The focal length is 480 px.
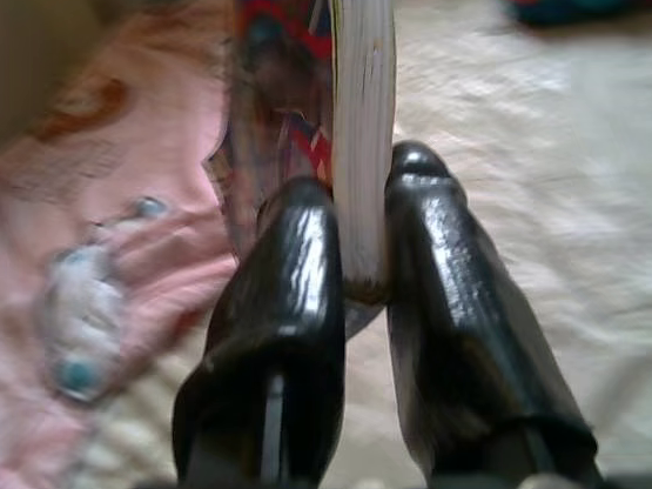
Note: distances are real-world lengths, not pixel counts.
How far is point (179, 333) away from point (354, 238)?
1.552 feet

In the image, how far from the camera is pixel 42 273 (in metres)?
0.57

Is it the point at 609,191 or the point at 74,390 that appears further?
the point at 609,191

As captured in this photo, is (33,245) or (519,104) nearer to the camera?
(33,245)

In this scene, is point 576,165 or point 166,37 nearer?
point 576,165

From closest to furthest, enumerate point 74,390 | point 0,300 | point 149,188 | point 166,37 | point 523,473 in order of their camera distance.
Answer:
point 523,473 → point 74,390 → point 0,300 → point 149,188 → point 166,37

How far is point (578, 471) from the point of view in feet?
0.22

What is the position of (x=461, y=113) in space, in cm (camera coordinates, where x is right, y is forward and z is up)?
(21.6, 74.3, 21.1)

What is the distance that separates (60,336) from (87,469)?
0.12 m

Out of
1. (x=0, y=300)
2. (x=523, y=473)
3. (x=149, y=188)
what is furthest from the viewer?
(x=149, y=188)

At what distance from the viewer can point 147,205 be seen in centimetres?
64.7

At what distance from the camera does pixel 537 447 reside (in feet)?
0.21

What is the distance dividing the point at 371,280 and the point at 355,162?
1.9 centimetres

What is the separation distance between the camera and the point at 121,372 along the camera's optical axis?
0.47m

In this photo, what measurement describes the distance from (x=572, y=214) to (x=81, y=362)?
567mm

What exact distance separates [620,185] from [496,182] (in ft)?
0.51

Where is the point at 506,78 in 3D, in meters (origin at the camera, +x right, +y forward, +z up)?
(0.315, 0.799, 0.290)

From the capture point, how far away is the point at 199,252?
0.55 m

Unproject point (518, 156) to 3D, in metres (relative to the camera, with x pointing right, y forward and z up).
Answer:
(0.273, 0.652, 0.124)

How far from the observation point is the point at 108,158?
77.1cm

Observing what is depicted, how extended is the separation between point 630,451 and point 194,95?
2.670 feet

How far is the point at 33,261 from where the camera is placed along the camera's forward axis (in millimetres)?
593

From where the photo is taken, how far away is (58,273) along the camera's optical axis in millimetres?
491
